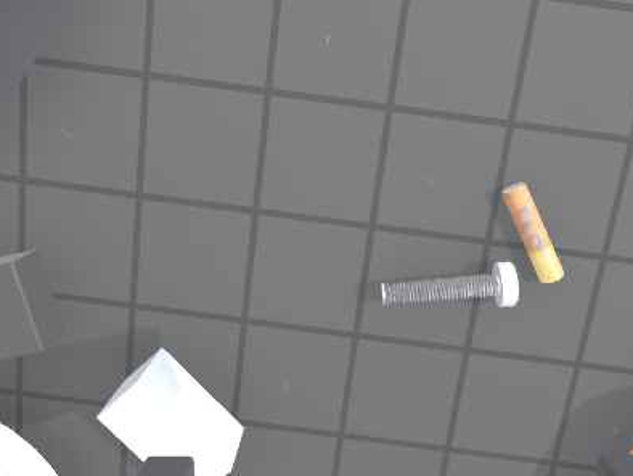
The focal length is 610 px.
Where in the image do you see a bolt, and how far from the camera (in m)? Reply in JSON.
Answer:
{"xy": [460, 287], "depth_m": 0.255}

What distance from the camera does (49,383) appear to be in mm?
290

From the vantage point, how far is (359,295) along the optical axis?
272 millimetres

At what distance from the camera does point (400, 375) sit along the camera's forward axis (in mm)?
281

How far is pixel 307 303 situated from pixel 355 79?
10.0cm

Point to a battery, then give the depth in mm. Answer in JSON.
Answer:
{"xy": [532, 232], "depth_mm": 251}

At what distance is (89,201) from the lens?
0.268 meters

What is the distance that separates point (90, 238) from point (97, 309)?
3.3 cm

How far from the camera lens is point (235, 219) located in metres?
0.267

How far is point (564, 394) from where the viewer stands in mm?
279

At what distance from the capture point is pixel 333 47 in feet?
0.813

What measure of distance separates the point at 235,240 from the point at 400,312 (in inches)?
3.19

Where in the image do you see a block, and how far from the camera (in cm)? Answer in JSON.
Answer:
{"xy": [174, 420], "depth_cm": 25.2}

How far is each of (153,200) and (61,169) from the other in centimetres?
4.1

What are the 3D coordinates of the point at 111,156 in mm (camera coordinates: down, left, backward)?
(-35, 88, -263)

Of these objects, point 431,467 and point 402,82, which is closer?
point 402,82

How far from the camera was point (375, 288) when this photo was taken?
271 mm

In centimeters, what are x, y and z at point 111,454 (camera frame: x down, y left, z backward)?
(10.5, 9.9, -29.7)
